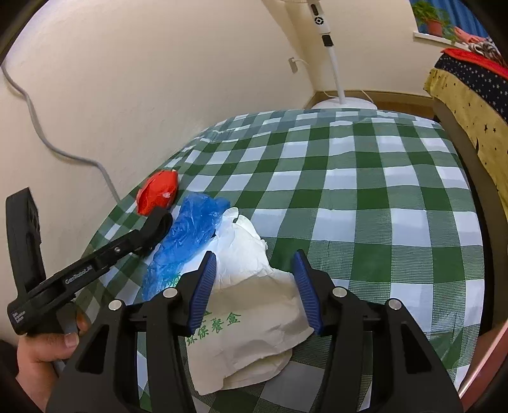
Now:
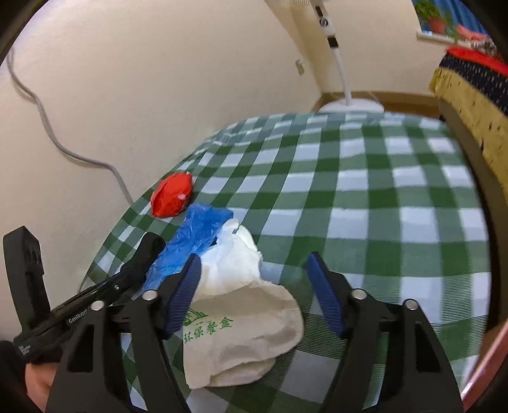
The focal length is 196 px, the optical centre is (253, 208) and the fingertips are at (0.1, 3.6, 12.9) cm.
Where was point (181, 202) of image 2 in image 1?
[166, 201]
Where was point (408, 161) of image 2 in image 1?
[400, 161]
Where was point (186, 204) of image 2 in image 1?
[171, 202]
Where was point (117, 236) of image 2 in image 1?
[103, 234]
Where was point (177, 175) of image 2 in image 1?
[163, 173]
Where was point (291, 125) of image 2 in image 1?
[280, 122]
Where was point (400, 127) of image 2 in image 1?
[393, 126]
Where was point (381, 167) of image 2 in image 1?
[371, 167]
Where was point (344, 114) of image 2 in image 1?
[334, 112]
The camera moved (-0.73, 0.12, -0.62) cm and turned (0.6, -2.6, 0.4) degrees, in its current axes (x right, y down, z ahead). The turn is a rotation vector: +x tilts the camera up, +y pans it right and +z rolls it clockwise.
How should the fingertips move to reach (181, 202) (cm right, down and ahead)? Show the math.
Same point in image 1: (166, 201)
Lens distortion: small
Corrected for the turn = (166, 201) rotated by (-0.6, 2.6, -0.4) degrees = (176, 204)
Disparity in x = 176 - 181 = -5 px, too small to triangulate
Depth ~ 24.9 cm
Right of the camera ~ -9.7 cm
Down from the camera ~ -0.8 cm
From the fingertips = (right, down, depth) - fingertips = (-9.7, -0.8, 24.9) - (0.1, 3.6, 12.9) = (-9.8, -4.4, 12.0) cm
Between the fingers? no
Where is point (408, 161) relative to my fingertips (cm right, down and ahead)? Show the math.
Same point in image 1: (400, 161)
Lens distortion: too large to triangulate
Depth ~ 14.9 cm
Right of the camera ~ 15.9 cm
Down from the camera ~ -4.9 cm
From the fingertips = (right, down, depth) - fingertips = (15.9, -4.9, 14.9) - (0.1, 3.6, 12.9) = (15.8, -8.5, 2.0) cm
Between the fingers? no
